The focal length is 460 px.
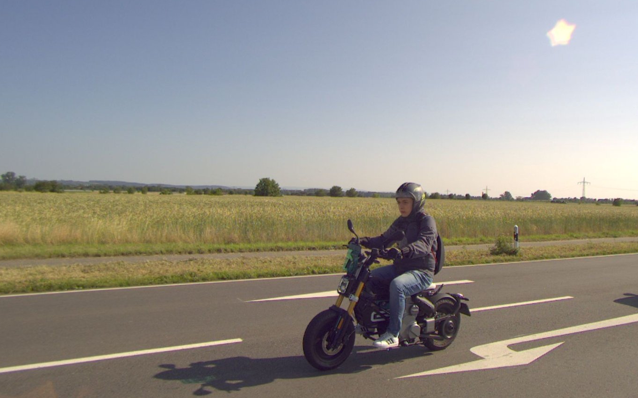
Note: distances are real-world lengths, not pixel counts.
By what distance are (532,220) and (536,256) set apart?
1396cm

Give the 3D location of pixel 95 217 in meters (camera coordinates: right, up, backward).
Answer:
(-8.35, -0.66, -17.63)

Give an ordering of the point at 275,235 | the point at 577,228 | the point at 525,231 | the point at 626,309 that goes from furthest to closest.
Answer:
1. the point at 577,228
2. the point at 525,231
3. the point at 275,235
4. the point at 626,309

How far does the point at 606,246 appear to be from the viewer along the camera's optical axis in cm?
1651

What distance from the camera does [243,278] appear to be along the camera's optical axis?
9051 mm

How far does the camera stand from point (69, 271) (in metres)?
9.54

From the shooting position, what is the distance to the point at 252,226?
62.3 feet

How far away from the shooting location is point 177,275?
30.0 feet

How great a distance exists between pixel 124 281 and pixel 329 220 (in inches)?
501

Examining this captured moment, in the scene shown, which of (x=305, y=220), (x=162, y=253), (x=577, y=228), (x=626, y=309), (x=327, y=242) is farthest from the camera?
(x=577, y=228)

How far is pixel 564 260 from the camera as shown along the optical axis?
41.6ft

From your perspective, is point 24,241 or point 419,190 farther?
point 24,241

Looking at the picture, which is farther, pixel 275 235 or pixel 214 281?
pixel 275 235

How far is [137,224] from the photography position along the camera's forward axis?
18.1 meters

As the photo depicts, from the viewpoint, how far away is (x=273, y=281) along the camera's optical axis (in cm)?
877

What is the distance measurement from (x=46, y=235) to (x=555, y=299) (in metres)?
15.5

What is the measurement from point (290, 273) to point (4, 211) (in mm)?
13418

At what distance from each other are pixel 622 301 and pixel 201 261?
28.1 feet

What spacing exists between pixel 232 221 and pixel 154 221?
3.03m

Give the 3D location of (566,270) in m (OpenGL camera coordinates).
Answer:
(5.88, -1.64, -10.63)

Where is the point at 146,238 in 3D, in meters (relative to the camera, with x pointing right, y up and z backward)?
(-6.21, -1.37, -16.91)

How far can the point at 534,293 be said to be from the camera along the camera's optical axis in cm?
782

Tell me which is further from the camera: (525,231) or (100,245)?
(525,231)
